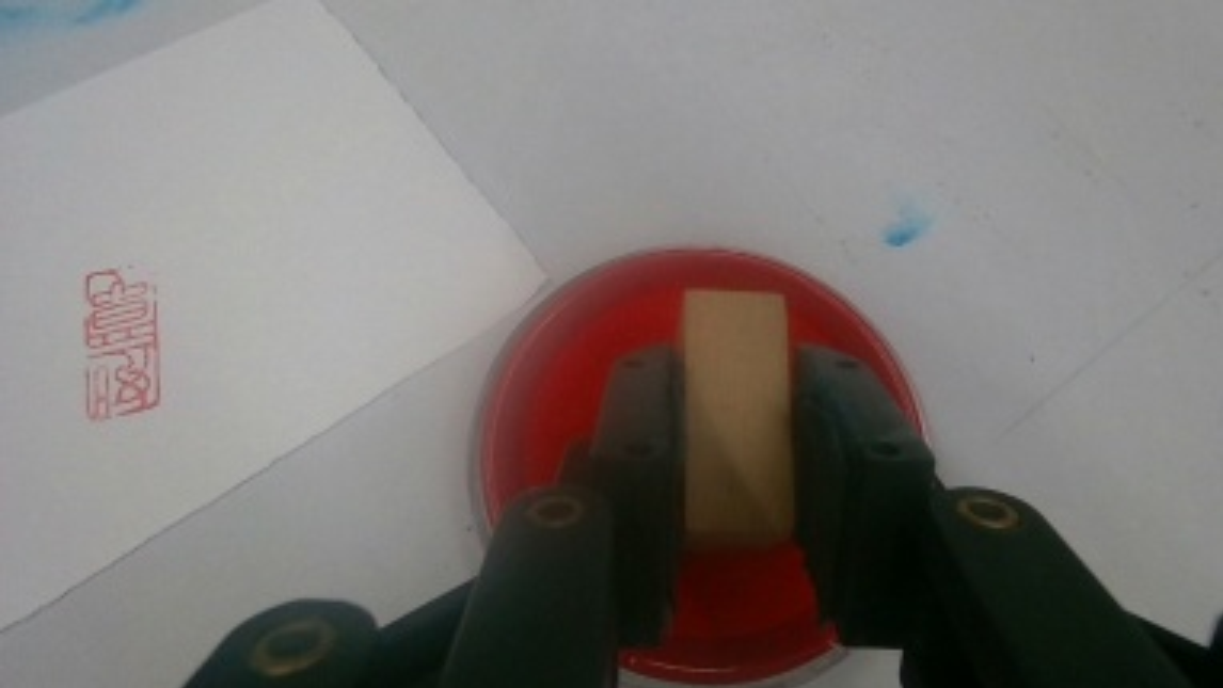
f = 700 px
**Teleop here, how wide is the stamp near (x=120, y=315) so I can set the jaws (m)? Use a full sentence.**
To fit around the stamp near (x=120, y=315), the fingers should spread 0.013 metres.

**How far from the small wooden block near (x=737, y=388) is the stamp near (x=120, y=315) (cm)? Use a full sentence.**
The small wooden block near (x=737, y=388) lies at a distance from the stamp near (x=120, y=315) of about 12.4 centimetres.

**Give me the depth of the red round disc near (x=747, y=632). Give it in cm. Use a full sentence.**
Relative to the camera, the red round disc near (x=747, y=632) sits at a depth of 10.9 centimetres.

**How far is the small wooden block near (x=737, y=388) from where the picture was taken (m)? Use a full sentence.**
The small wooden block near (x=737, y=388) has a depth from the camera of 0.097 metres.

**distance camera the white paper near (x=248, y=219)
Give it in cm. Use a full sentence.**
The camera sees the white paper near (x=248, y=219) at a depth of 14.3 centimetres.

